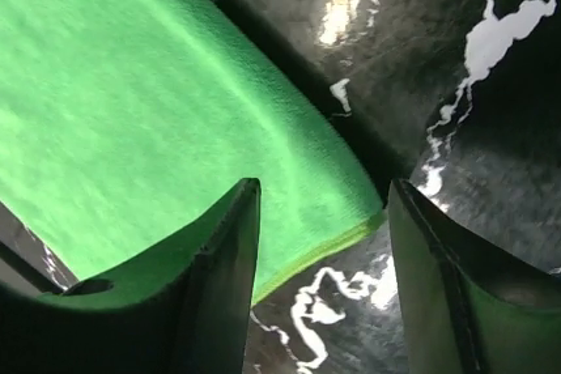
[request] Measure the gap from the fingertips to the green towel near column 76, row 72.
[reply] It measures 5.5 inches.
